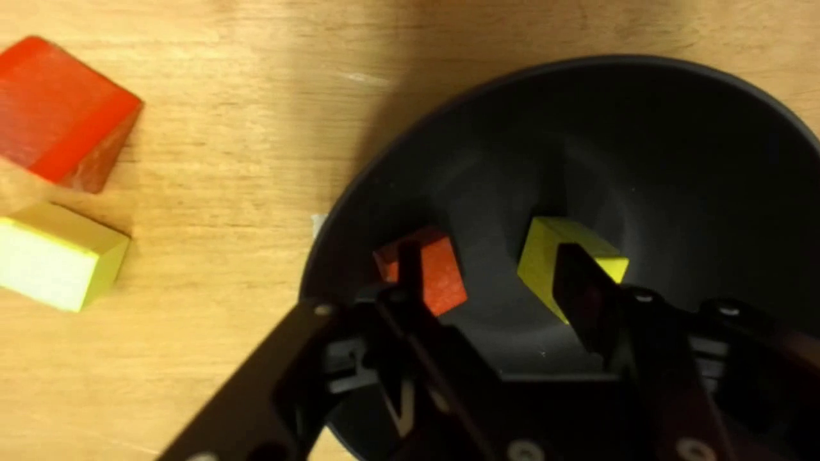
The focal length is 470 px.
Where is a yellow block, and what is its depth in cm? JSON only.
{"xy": [61, 250], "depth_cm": 16.8}
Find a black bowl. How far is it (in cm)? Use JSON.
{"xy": [639, 145], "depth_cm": 17.0}
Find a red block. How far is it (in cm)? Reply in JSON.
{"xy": [69, 114], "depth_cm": 15.6}
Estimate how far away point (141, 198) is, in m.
0.19
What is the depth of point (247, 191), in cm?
19.3
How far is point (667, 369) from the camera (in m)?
0.09
